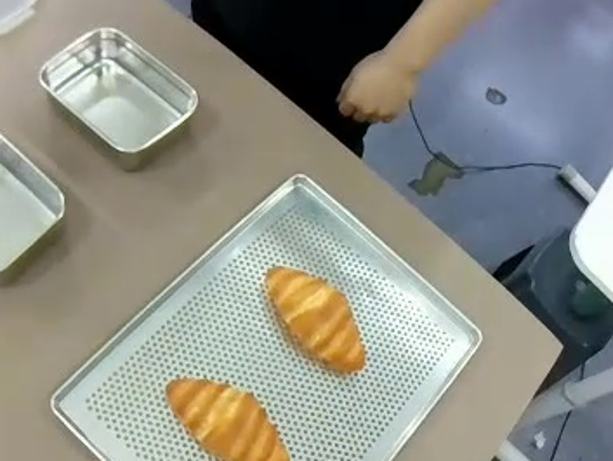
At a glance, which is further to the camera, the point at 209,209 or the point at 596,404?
the point at 596,404

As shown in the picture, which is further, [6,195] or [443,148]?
[443,148]

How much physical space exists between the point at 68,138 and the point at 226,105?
0.686 feet

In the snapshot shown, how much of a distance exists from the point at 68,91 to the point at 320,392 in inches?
19.55

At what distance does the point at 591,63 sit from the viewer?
2.526m

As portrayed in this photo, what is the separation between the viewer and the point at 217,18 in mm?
973

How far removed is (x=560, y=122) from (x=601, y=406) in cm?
109.6

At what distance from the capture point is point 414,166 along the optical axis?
199.9cm

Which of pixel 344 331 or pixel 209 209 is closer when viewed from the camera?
pixel 344 331

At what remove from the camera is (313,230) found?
2.491ft

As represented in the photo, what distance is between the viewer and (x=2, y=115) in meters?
0.737

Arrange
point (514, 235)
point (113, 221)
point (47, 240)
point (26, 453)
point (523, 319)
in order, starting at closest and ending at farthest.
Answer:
1. point (26, 453)
2. point (47, 240)
3. point (113, 221)
4. point (523, 319)
5. point (514, 235)

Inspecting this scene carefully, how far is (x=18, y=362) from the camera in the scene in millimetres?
608

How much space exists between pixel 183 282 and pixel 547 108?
200.4 cm

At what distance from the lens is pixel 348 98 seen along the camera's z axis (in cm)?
91.5

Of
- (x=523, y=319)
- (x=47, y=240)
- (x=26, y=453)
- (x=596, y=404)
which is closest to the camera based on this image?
(x=26, y=453)

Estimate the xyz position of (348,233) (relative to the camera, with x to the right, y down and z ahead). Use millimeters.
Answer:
(51, 4, 768)

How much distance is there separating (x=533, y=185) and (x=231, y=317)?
167.3cm

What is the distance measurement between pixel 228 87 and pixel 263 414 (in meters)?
0.440

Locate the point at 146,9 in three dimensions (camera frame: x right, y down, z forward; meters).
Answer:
(-0.231, -0.327, 0.867)

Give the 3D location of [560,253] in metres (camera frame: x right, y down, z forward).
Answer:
(0.607, 0.043, 1.427)

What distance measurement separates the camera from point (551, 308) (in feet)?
4.463

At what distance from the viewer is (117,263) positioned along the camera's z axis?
68.4 cm
